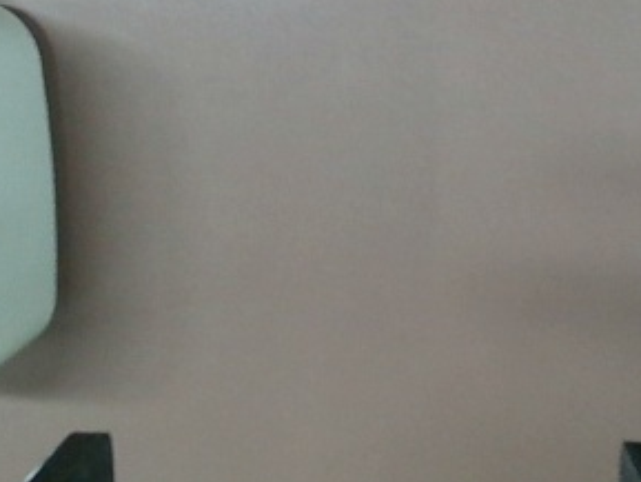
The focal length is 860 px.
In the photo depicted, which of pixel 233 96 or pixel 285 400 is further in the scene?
pixel 285 400

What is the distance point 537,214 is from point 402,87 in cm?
13.3

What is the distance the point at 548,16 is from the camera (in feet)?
1.875

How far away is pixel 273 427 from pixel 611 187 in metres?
0.309

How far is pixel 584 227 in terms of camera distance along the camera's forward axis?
0.604 m

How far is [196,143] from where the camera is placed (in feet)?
2.058

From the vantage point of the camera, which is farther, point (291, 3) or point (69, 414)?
point (69, 414)

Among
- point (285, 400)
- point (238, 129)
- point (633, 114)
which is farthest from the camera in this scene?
point (285, 400)

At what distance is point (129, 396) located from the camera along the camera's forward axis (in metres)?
0.682

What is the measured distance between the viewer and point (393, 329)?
0.641 metres

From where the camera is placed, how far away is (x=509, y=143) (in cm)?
59.7

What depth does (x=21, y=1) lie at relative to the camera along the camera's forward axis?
62.0 cm

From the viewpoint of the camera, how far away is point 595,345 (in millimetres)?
623

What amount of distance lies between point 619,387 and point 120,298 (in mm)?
376

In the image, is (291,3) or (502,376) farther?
(502,376)

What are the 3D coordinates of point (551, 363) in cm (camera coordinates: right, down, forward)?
(17.1, 9.0, 63.1)

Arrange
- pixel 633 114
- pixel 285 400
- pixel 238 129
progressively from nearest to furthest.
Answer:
pixel 633 114 → pixel 238 129 → pixel 285 400

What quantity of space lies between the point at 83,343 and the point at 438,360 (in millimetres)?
266

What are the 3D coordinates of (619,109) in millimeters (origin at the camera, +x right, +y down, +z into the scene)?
(210, -92, 580)

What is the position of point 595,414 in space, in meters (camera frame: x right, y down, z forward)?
(0.206, 0.129, 0.636)

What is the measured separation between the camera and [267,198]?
24.81 inches

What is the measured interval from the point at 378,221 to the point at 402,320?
0.253 ft

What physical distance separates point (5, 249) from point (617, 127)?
0.415 metres
